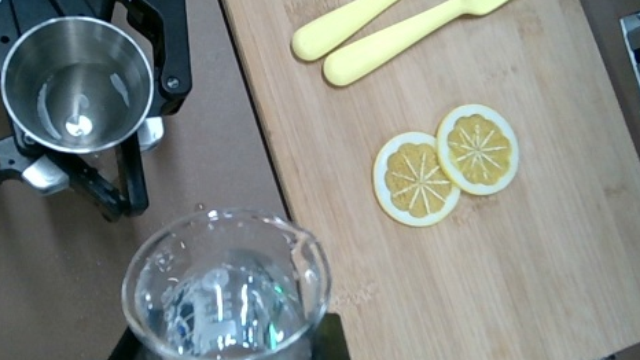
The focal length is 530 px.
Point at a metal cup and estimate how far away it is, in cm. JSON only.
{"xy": [74, 76], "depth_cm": 19.6}
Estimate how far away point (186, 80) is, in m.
0.22
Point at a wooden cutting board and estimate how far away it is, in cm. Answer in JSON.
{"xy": [551, 272], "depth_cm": 33.9}
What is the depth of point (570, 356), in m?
0.33
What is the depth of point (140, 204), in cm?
21.2
